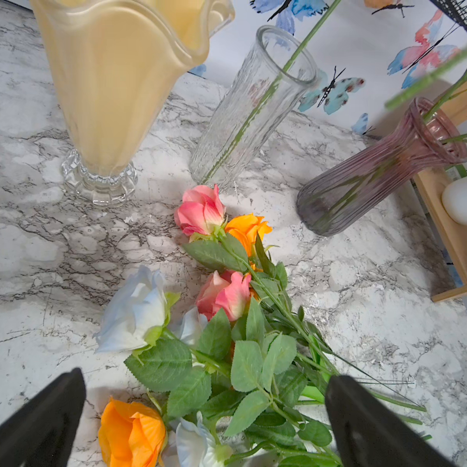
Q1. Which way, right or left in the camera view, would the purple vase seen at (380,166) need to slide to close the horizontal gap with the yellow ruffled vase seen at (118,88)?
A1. left

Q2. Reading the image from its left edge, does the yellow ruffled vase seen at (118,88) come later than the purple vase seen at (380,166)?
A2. no

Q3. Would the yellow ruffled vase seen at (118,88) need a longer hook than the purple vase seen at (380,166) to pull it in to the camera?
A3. no

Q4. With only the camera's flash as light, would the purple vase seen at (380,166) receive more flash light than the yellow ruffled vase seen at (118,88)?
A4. no

